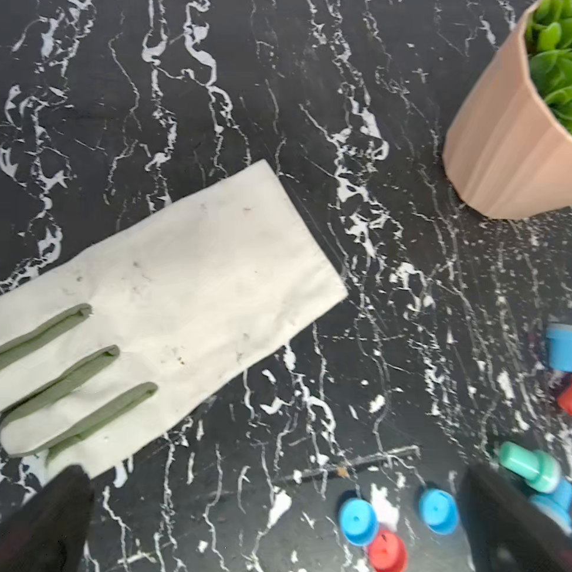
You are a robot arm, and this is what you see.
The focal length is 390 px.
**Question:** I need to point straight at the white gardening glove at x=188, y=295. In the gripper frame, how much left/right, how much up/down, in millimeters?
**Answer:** 68 millimeters left, 64 millimeters down

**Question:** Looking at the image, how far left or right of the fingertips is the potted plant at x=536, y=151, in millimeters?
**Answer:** 171 millimeters right

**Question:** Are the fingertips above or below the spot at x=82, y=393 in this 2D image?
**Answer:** below

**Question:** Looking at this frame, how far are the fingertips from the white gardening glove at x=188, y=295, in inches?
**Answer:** approx. 8.3 inches

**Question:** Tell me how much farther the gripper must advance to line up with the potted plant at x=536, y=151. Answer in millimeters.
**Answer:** approx. 202 millimeters

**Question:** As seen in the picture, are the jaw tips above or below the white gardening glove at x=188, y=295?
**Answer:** below

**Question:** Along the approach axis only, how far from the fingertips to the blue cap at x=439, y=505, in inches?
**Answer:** approx. 4.7 inches

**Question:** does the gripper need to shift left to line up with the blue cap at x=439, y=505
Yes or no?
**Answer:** no

